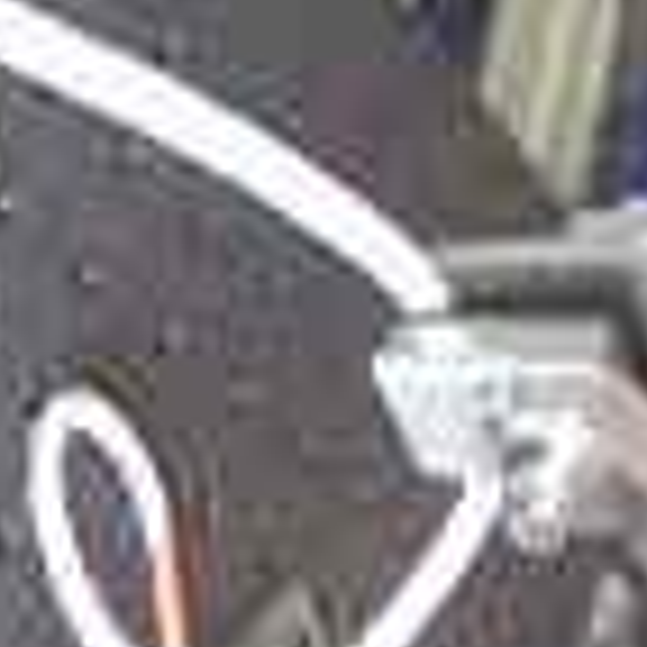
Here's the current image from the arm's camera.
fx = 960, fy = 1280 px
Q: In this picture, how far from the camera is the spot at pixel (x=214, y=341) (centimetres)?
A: About 24.4 cm from the camera.
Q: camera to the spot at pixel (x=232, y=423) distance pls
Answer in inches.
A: Its depth is about 9.8 in.
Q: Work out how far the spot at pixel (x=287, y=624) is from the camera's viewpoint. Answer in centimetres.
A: It's about 25.6 cm away.
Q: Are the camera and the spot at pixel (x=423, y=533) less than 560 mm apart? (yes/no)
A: yes
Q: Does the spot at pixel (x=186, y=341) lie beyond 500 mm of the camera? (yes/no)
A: no
